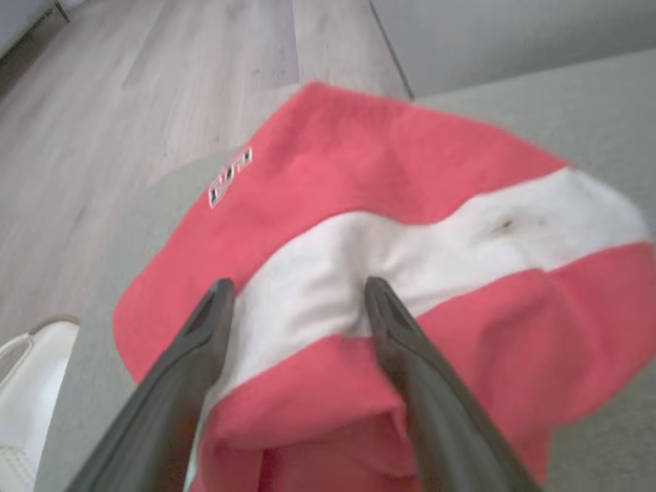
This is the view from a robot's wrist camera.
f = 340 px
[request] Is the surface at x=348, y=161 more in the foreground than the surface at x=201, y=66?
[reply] Yes.
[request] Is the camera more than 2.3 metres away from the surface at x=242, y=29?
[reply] No.
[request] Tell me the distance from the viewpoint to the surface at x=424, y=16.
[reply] 0.654 metres.
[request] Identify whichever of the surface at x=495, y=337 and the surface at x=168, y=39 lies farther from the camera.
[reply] The surface at x=168, y=39.
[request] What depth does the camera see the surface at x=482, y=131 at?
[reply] 0.142 metres.
